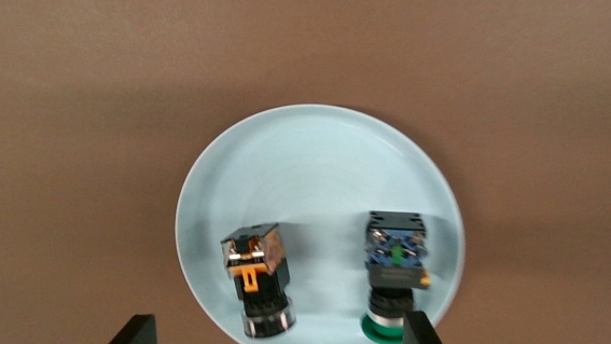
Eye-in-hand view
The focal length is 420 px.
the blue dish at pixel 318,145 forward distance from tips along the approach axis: 10.7 centimetres.
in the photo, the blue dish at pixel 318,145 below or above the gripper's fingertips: Above.
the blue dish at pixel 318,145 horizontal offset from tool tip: 1.6 centimetres right.
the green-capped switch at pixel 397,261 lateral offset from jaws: 6.2 centimetres right.
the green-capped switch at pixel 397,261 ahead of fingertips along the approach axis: 8.4 centimetres.
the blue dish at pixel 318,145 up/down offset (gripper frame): 6.5 centimetres up.
